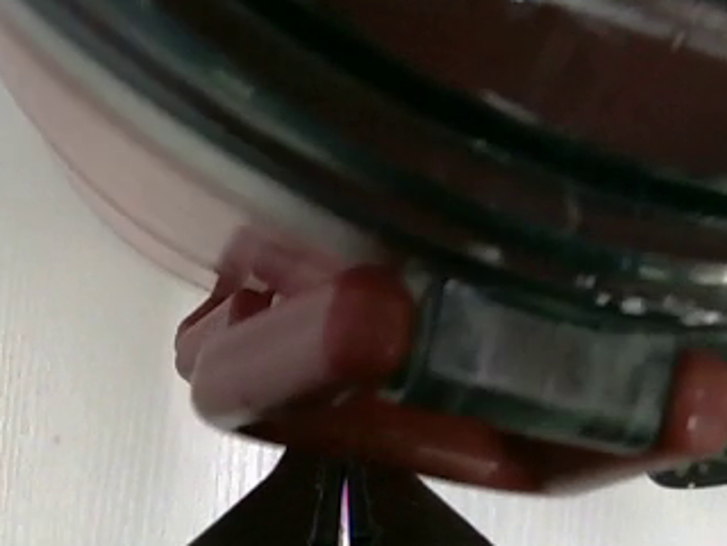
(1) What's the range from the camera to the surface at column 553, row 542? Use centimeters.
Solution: Approximately 31.4 centimeters.
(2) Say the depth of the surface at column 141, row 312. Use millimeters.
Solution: Approximately 284 millimeters.
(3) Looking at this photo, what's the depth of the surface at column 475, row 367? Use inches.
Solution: Approximately 2.8 inches.
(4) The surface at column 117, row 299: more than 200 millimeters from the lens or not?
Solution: Yep.
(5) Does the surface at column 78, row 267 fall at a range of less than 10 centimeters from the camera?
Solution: Nope.
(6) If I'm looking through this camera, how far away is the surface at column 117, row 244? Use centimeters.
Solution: Approximately 28.2 centimeters.
